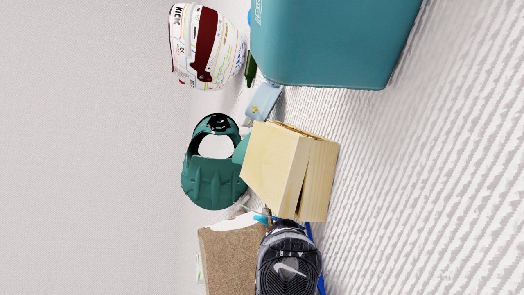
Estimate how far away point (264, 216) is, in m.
0.603
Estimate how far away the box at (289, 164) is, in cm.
64.9
